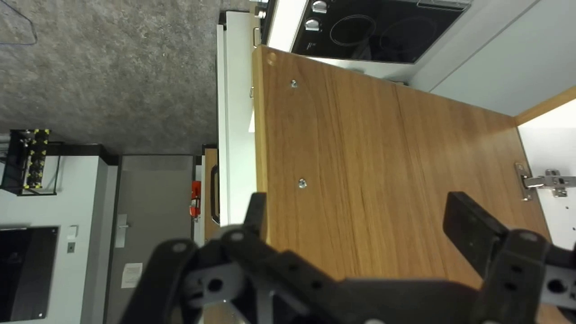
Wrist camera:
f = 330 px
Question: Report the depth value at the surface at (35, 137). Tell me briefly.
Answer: About 12.0 feet.

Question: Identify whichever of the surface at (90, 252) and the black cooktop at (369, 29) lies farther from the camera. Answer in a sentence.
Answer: The surface at (90, 252), it's more distant.

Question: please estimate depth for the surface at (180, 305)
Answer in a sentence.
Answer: I'd estimate 0.3 feet.

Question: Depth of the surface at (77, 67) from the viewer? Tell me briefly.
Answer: 8.7 feet or so.

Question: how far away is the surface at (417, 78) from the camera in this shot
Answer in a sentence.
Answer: The camera is 4.3 feet from the surface at (417, 78).

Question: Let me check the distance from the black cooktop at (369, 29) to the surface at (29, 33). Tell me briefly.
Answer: Looks like 7.7 feet.

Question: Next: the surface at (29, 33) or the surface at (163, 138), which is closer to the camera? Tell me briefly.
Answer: The surface at (29, 33).

